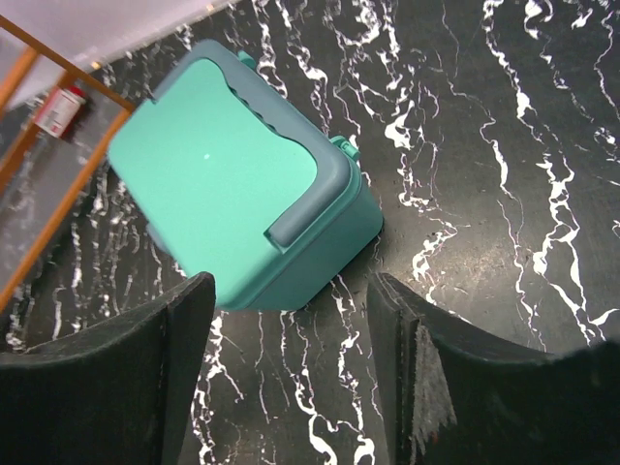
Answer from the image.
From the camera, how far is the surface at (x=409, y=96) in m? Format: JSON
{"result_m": 0.425}

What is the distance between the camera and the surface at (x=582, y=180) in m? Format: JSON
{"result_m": 0.347}

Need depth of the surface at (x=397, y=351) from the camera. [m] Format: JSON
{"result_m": 0.103}

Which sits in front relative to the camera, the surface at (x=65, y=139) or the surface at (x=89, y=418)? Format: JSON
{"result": "surface at (x=89, y=418)"}

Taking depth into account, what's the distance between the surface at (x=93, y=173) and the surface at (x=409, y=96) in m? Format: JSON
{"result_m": 0.473}

